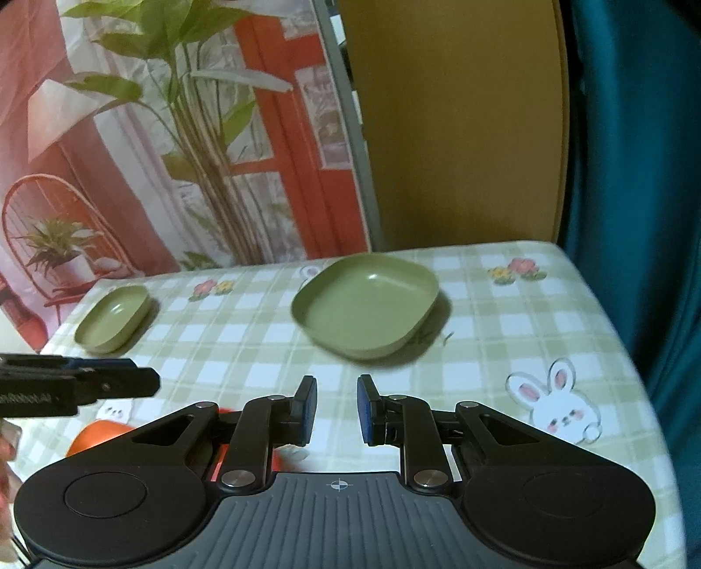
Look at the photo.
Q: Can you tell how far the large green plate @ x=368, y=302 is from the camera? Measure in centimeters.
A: 38.1 centimetres
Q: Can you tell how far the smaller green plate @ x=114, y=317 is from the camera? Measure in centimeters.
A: 48.1 centimetres
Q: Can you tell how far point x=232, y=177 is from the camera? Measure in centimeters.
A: 45.8 centimetres
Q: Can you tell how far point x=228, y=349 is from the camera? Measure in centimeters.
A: 37.6 centimetres
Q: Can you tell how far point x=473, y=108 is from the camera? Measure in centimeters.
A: 34.5 centimetres
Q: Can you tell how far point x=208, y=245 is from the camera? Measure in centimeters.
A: 56.9 centimetres
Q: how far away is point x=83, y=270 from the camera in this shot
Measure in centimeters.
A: 63.8 centimetres
